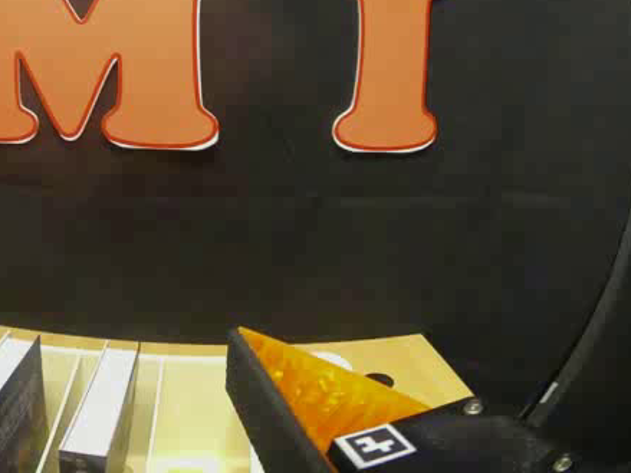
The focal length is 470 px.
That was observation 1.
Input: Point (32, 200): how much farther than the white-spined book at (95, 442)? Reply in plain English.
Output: Close to 33.7 cm.
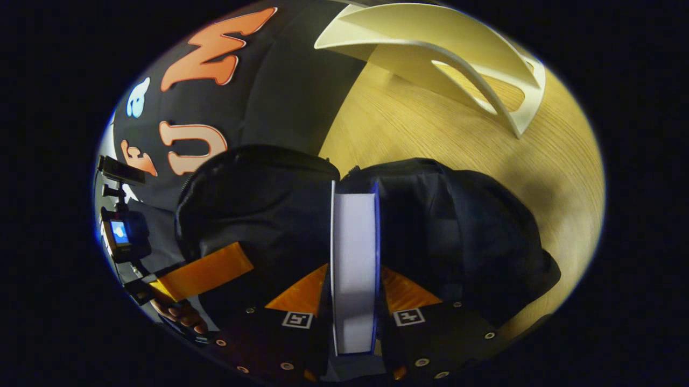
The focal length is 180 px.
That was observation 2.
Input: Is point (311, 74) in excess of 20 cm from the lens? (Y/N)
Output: Y
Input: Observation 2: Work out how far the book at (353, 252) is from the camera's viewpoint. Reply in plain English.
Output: Looks like 12.0 cm.
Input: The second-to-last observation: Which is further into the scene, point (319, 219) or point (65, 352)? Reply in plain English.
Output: Point (319, 219) is the farther one.
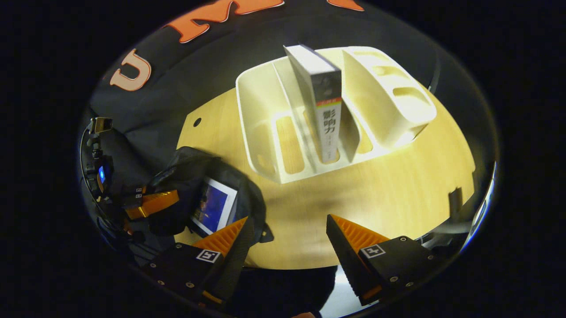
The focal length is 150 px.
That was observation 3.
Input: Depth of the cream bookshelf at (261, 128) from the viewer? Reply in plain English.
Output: The camera is 30.3 cm from the cream bookshelf at (261, 128).
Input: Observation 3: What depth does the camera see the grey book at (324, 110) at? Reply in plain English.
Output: 13.7 cm.
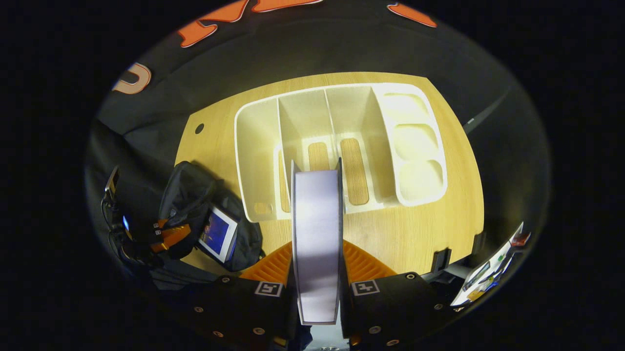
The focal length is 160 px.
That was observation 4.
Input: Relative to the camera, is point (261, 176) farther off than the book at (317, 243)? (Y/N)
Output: Y
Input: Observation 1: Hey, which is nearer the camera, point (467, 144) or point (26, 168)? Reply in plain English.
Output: It's point (26, 168).
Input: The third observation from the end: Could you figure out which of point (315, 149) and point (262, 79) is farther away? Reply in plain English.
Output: That would be point (315, 149).
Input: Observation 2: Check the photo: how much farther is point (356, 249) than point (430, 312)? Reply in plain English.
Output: Point (356, 249) is farther by 6.1 cm.
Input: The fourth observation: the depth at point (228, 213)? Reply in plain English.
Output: Close to 36.4 cm.
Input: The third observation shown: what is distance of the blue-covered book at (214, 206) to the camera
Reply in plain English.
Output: 30.6 cm, roughly.
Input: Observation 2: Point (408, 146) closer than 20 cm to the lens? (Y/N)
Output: N
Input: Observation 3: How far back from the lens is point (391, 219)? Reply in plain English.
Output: Maybe 20.3 cm.
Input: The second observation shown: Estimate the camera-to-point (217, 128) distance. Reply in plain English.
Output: Somewhere near 43.9 cm.
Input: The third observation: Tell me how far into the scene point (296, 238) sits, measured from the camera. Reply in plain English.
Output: It's 26.1 cm away.
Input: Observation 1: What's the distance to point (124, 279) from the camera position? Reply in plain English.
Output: Around 65.3 cm.
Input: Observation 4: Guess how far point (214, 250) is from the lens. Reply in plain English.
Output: Around 34.3 cm.
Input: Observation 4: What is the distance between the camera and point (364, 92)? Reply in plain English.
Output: Its depth is about 21.8 cm.
